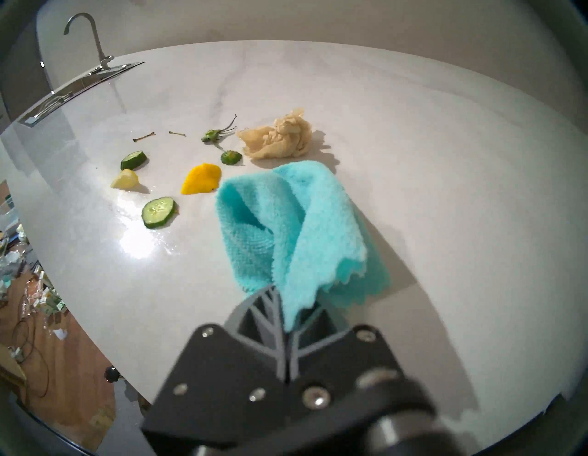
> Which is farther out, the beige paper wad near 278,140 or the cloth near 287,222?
The beige paper wad.
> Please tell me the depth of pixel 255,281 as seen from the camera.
122 mm.
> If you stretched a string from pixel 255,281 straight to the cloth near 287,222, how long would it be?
37 mm.
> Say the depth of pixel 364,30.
681 mm.
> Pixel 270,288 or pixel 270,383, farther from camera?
Pixel 270,288.
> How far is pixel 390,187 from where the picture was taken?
182 mm.
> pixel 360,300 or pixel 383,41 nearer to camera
Pixel 360,300.
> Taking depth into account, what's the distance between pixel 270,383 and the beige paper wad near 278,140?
184 mm.
